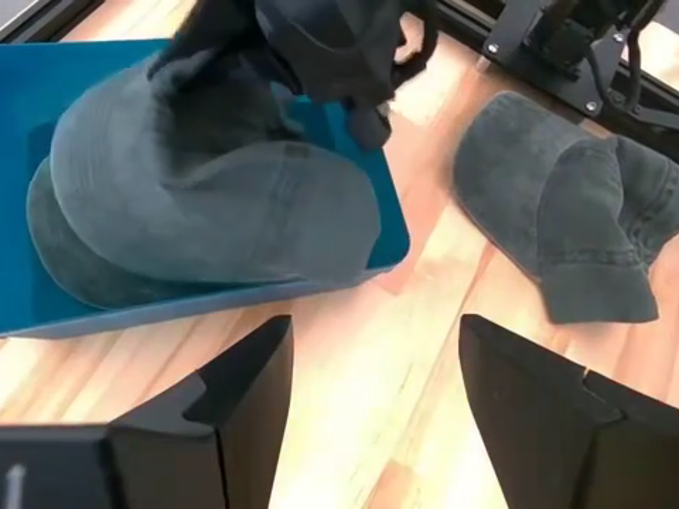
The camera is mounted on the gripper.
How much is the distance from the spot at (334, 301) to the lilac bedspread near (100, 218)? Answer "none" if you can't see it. none
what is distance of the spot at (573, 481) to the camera 0.064 metres
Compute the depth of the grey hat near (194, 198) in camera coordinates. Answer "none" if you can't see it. 0.239 metres
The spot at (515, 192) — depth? 0.371 metres
